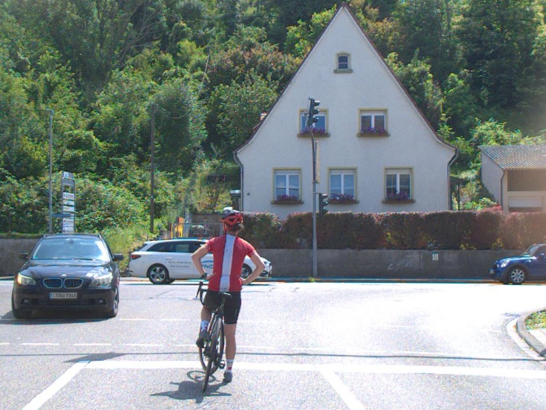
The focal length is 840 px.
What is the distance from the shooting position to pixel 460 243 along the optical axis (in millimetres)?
33535

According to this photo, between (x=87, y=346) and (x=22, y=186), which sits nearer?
(x=87, y=346)

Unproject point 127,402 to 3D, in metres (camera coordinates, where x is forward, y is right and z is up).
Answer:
(7.38, -1.30, -1.68)

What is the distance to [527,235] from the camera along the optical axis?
3355 cm

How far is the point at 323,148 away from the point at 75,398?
1269 inches

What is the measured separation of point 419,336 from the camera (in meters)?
12.6

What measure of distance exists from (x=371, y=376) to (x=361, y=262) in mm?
24717

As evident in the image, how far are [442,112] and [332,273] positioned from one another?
40.1 meters

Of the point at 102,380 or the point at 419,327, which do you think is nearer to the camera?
the point at 102,380

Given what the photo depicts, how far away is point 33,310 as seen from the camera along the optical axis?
14960 mm

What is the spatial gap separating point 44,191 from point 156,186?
51.0 feet

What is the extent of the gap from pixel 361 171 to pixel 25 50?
124ft

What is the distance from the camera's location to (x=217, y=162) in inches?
2550

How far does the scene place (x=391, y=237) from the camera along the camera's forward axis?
33882 mm

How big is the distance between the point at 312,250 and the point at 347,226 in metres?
1.68

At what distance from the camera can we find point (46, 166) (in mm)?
40060

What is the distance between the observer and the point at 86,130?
183 feet

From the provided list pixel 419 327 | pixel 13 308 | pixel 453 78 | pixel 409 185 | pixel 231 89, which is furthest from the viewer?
pixel 453 78

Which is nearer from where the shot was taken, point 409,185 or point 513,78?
point 409,185

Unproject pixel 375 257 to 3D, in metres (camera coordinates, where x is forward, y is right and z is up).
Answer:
(33.59, 4.07, -1.98)

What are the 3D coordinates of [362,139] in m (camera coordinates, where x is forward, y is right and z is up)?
(39.22, 4.12, 2.86)

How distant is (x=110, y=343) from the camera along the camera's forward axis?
1132 cm

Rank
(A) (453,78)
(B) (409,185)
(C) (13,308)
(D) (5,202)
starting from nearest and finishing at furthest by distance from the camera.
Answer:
1. (C) (13,308)
2. (D) (5,202)
3. (B) (409,185)
4. (A) (453,78)
